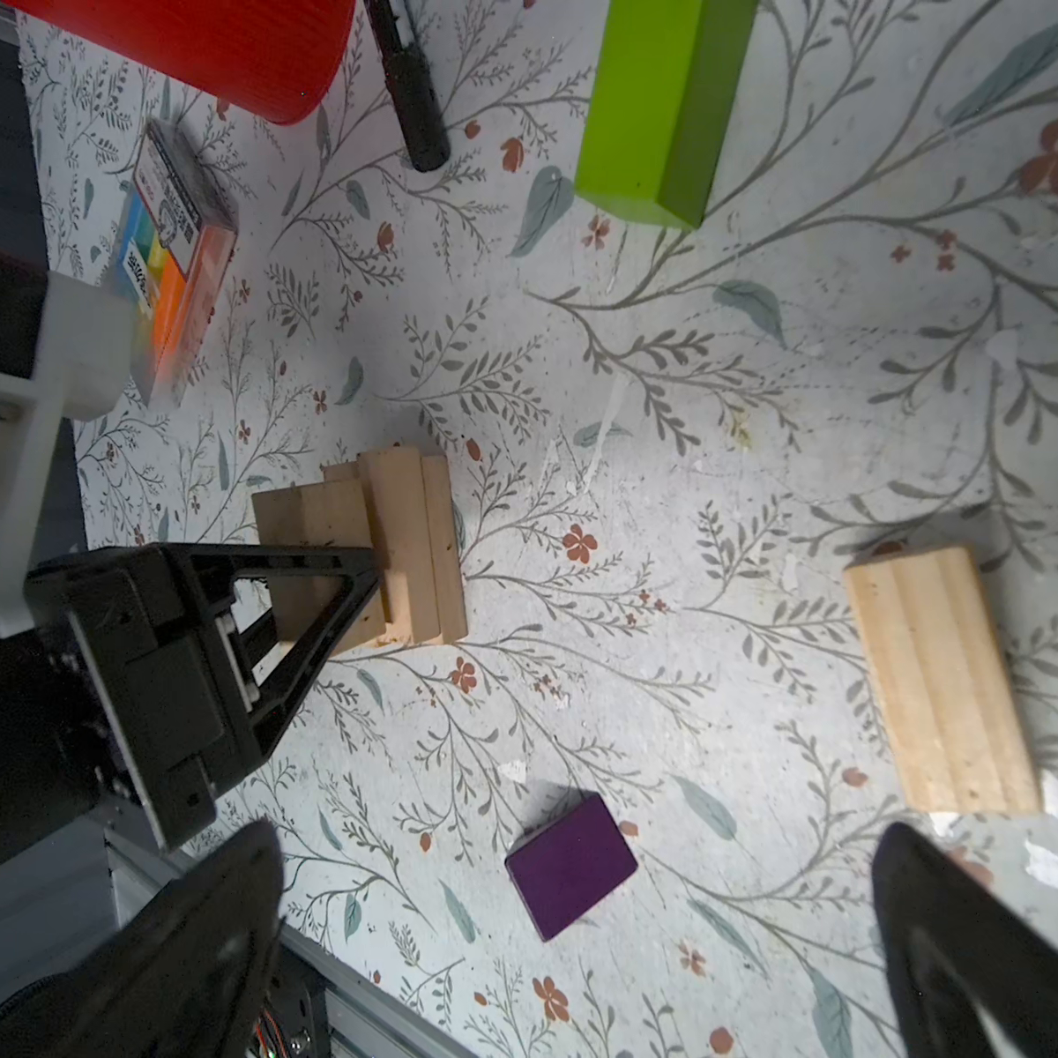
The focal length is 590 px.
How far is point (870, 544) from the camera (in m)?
0.164
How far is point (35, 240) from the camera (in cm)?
58.5
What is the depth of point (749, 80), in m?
0.170
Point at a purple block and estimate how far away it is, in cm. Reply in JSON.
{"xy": [570, 865], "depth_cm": 21.8}
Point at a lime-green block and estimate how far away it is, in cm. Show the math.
Location: (671, 60)
Edges: (593, 90), (727, 117)
Span in pixels = √((727 - 593)² + (117 - 90)²) = 137 px
Real span ≈ 3.9 cm
Distance = focal length · real span / span in pixels = 590 · 3.9 / 137 = 16.8 cm
